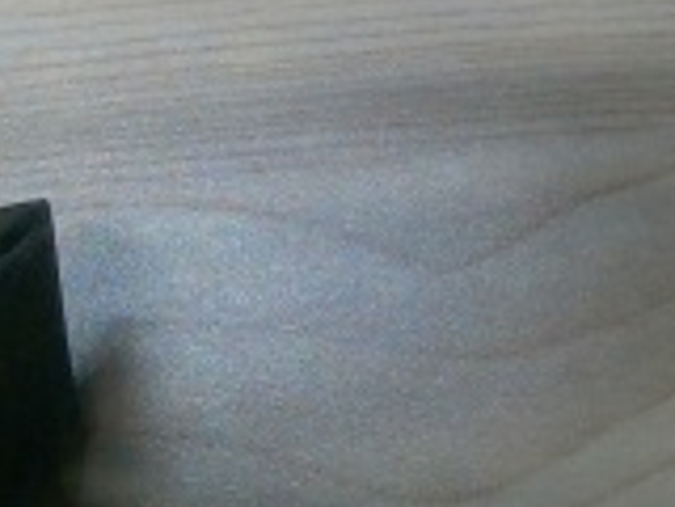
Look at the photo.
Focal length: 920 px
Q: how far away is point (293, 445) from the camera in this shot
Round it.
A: Approximately 0.12 m.
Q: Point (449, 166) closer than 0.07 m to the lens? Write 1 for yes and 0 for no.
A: 0
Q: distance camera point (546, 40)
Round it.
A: Approximately 0.13 m.
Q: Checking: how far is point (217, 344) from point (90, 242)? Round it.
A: Approximately 0.02 m.
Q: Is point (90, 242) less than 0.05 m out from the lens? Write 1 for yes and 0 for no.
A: 0
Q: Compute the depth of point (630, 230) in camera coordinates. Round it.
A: Approximately 0.12 m.
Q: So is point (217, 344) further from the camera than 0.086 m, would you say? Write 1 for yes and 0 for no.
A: 1
